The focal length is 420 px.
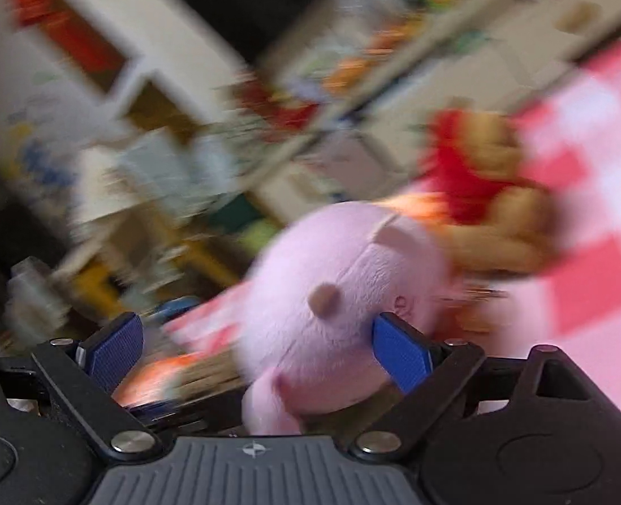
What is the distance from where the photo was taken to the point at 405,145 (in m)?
1.355

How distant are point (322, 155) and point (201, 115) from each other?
73.3 centimetres

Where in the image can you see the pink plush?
(339, 308)

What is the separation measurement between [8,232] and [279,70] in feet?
12.341

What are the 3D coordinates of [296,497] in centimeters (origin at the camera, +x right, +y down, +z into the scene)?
(-0.1, 3.3, 5.0)

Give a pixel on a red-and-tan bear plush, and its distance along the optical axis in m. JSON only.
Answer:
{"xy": [484, 195], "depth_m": 0.243}

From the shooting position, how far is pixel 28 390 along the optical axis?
7.3 centimetres

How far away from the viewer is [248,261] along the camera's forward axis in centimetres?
225.8

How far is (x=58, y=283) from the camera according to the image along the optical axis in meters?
1.666

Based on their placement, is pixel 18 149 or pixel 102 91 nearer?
pixel 102 91

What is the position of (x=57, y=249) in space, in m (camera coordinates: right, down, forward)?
(-2.449, 0.011, 3.572)

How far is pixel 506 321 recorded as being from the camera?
0.230m

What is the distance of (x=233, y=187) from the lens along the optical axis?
1746 millimetres

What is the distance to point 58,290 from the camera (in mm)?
1665

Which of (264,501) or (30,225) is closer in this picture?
(264,501)

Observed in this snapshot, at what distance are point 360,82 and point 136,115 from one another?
1262mm

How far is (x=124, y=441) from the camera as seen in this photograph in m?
0.055

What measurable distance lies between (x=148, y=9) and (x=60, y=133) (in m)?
1.097

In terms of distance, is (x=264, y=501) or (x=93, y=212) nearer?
(x=264, y=501)
